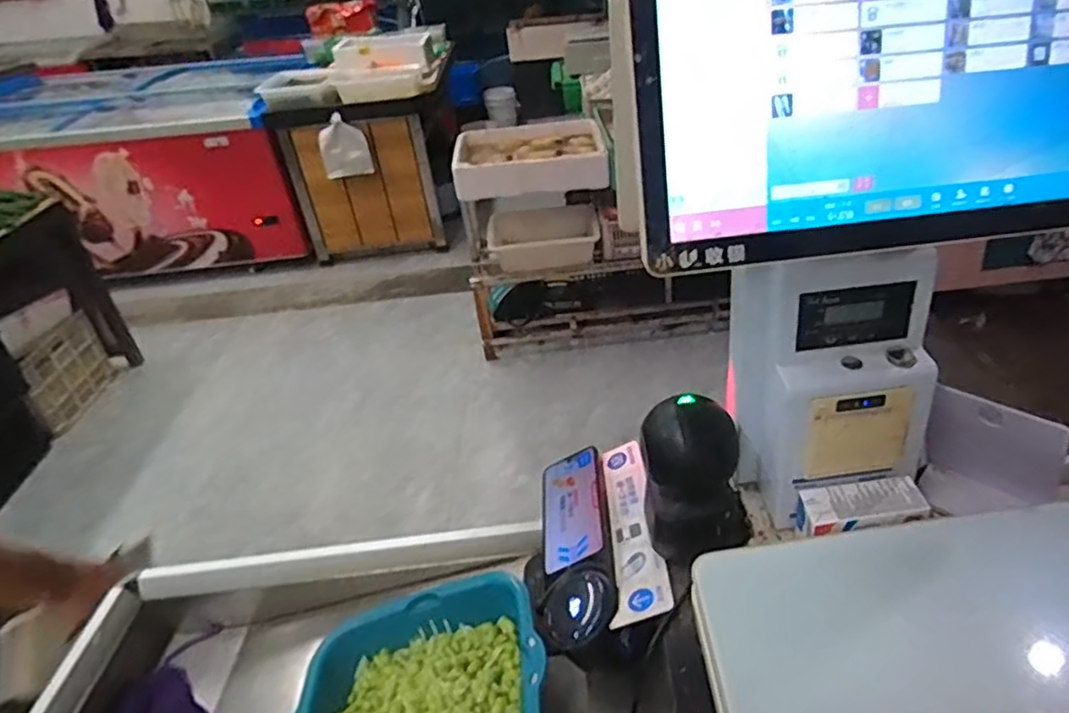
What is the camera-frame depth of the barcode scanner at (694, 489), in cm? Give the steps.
Opposite edges: (667, 397), (689, 565)
Physical size across the view ≈ 16.4 cm
Size in the image = √((689 − 667)² + (565 − 397)²) = 169 px
Focal length ≈ 660 px
Depth = focal length × physical size / size in the image = 660 × 16.4 / 169 = 64.0 cm
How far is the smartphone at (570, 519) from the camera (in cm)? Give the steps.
Opposite edges: (568, 456), (576, 564)
Physical size across the view ≈ 12.3 cm
Size in the image = √((576 − 568)² + (564 − 456)²) = 108 px
Depth = focal length × physical size / size in the image = 660 × 12.3 / 108 = 75.2 cm
